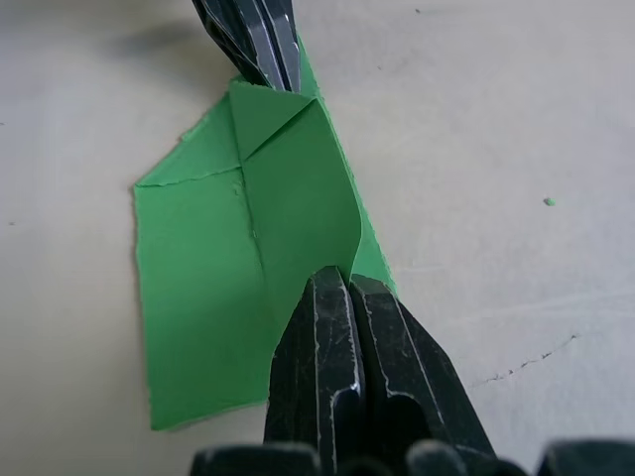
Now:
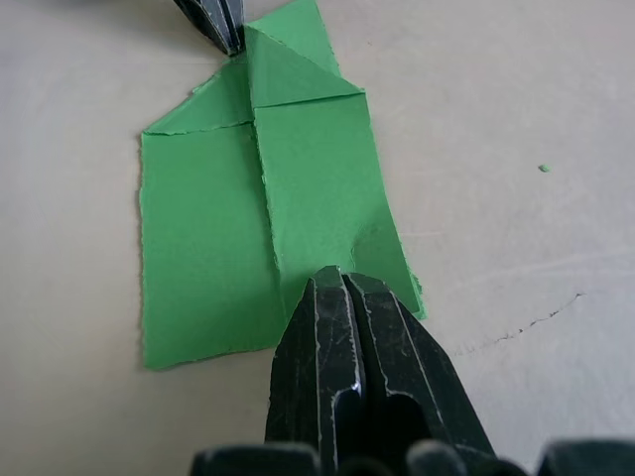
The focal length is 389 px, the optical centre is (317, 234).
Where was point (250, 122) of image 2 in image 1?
[240, 167]
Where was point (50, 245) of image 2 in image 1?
[52, 303]
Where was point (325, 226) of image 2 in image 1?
hidden
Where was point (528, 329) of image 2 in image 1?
[518, 371]
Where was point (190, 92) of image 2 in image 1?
[180, 139]
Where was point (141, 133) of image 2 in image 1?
[134, 185]
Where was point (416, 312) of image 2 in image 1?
hidden
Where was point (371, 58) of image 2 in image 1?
[359, 90]
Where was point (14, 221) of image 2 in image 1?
[18, 281]
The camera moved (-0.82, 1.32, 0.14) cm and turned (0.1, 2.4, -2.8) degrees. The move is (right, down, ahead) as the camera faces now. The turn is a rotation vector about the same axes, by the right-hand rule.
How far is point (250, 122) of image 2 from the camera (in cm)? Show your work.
In image 1: (240, 167)
Lens distortion: small
Without the rotation = (240, 167) rotated by (-0.1, -2.4, 2.8) degrees = (226, 163)
Shift in y = 163 − 122 = 41 px
Pixels from centre = 163 − 234 = -71 px
Depth = (focal length × move down − pixels from centre × move ahead) ÷ shift = (389 × 1.32 − (-71) × 0.14) ÷ 41 = (513.48 − (-9.94)) ÷ 41 = 523.42 ÷ 41 = 12.8 cm
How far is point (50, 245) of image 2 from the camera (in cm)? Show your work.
In image 1: (52, 303)
Lens distortion: small
Without the rotation = (52, 303) rotated by (-0.1, -2.4, 2.8) degrees = (24, 292)
Shift in y = 292 − 245 = 47 px
Pixels from centre = 292 − 234 = 58 px
Depth = (focal length × move down − pixels from centre × move ahead) ÷ shift = (389 × 1.32 − 58 × 0.14) ÷ 47 = (513.48 − 8.12) ÷ 47 = 505.36 ÷ 47 = 10.8 cm
